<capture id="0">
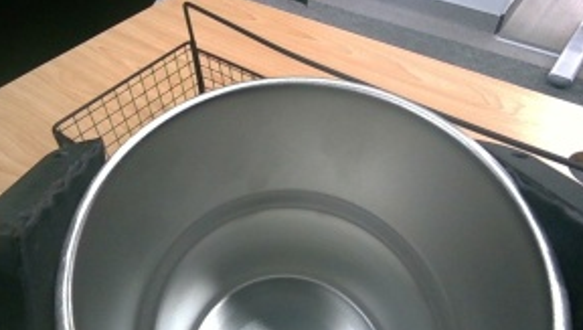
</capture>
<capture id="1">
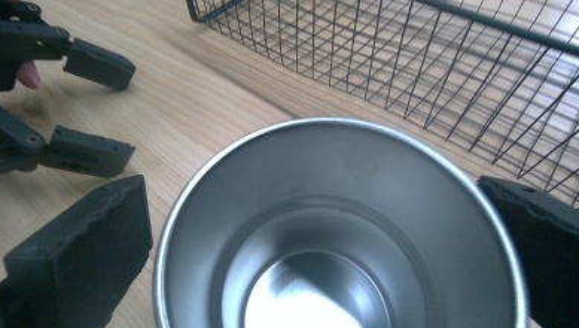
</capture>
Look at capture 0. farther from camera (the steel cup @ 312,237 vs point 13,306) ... The steel cup @ 312,237
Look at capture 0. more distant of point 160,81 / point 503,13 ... Point 503,13
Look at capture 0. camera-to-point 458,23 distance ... 192 centimetres
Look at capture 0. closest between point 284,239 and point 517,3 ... Point 284,239
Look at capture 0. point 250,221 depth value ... 10 centimetres
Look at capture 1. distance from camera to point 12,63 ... 19 centimetres
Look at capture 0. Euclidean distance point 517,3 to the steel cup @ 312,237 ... 218 centimetres
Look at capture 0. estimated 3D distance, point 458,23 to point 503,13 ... 17 centimetres
